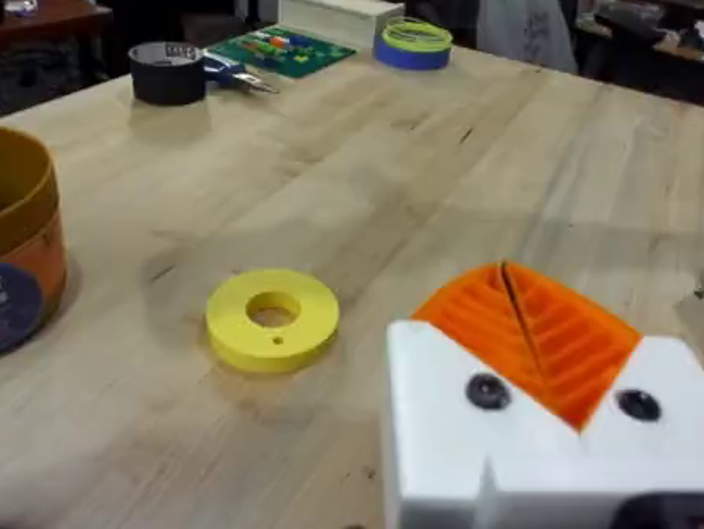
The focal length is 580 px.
- depth of the blue tape roll at (405, 60) (millimetres): 860
- depth of the black tape roll at (166, 62) (millimetres): 664
- the black tape roll at (166, 62) physical width (millimetres): 80
- Euclidean distance the blue tape roll at (405, 60) to the black tape roll at (166, 62) (millimetres): 357
